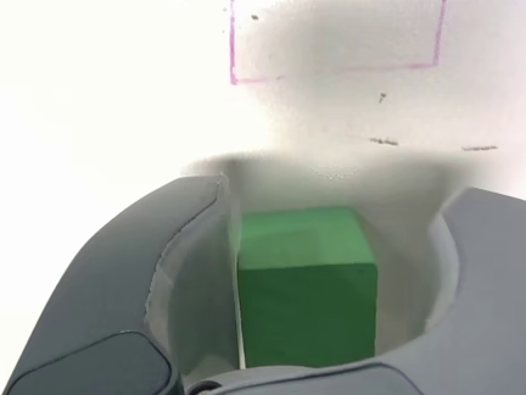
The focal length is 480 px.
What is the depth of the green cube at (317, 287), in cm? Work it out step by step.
Real span ≈ 3.7 cm
Edges: (239, 287), (376, 287)
Span in pixels = 376 − 239 = 137 px
Distance = focal length × real span / span in pixels = 480 × 3.7 / 137 = 13.0 cm
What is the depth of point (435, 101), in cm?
15.1
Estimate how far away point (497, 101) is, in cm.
14.9
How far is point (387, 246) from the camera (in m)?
0.17
